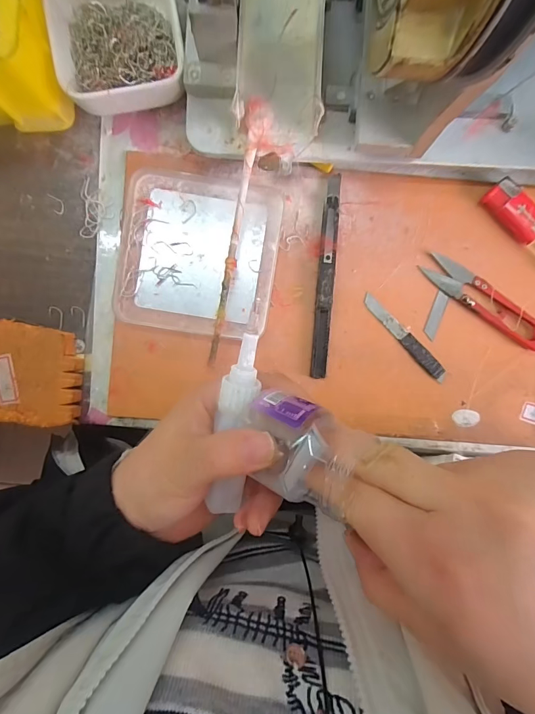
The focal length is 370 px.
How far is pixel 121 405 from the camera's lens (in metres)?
0.26

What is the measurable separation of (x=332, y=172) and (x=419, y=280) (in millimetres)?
99

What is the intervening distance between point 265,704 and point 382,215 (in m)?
0.29

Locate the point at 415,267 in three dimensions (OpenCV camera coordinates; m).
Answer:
(0.106, -0.064, 0.263)

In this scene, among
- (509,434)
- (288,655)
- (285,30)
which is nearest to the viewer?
(288,655)

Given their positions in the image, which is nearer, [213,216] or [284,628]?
[284,628]

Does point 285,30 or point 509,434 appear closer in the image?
point 285,30

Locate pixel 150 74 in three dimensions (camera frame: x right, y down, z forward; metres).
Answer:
(-0.079, -0.190, 0.247)

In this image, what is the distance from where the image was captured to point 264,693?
0.16 meters

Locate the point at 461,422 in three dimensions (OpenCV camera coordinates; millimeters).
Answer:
(140, 47, 266)

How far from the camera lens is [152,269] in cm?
25.9

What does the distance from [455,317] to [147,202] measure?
9.18 inches

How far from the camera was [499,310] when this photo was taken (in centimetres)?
25.9

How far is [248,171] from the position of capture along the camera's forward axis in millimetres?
237

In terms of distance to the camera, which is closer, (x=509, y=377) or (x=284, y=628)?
(x=284, y=628)

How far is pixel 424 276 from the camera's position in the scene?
0.26 meters

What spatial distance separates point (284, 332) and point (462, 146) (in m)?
0.17

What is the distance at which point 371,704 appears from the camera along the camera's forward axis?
15.3 cm

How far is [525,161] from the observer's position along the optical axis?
0.798 ft

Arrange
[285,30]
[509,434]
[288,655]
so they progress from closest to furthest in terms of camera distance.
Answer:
[288,655], [285,30], [509,434]

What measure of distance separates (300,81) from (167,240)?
0.14 metres

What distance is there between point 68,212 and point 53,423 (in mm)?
151

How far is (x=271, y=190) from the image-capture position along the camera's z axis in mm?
261
